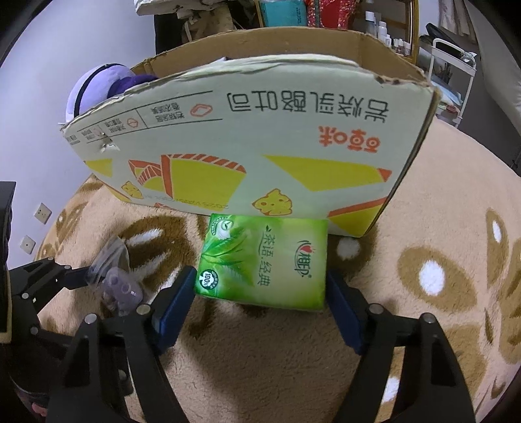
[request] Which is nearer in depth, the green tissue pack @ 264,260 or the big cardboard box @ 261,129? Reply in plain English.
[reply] The big cardboard box is closest.
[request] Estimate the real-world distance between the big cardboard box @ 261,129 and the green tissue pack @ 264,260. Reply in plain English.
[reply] About 2.6 inches.
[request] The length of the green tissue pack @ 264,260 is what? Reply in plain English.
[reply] Roughly 2.8 inches at its longest.
